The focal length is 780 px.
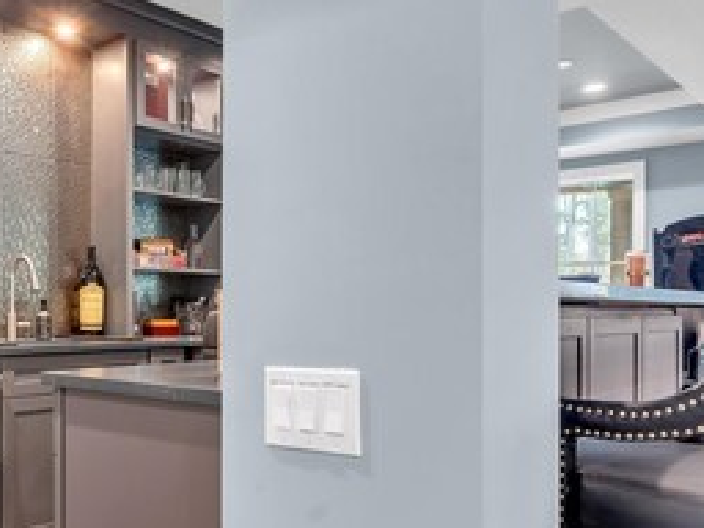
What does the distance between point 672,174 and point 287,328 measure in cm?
720

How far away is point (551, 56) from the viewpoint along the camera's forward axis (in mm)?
1289

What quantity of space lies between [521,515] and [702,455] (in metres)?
0.63

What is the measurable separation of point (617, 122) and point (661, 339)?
17.5ft

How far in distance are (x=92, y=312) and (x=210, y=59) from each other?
5.52 feet

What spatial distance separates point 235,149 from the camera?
136 cm

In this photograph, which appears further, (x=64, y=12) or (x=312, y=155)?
(x=64, y=12)

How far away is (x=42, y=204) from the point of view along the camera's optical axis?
3855mm

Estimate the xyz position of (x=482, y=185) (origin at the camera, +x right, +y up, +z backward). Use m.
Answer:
(0.17, 0.10, -1.11)

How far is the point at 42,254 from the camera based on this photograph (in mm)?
3846

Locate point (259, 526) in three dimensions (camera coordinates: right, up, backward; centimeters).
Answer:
(-16, -44, -129)

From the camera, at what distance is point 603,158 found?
8132 mm

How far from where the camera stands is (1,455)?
297cm

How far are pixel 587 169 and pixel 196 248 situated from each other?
4.83 meters

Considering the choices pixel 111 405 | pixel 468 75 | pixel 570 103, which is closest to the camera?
pixel 468 75

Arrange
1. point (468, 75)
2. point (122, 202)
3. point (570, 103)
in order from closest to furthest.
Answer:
1. point (468, 75)
2. point (122, 202)
3. point (570, 103)

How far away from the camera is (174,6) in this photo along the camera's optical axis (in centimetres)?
419

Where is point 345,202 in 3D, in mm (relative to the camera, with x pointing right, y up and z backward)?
(-20, 94, -1218)

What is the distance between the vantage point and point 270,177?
4.28 feet

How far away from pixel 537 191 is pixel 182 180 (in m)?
3.55

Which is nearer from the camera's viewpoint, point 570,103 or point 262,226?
point 262,226

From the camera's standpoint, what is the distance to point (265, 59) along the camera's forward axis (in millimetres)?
1324

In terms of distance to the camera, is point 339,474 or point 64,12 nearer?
point 339,474
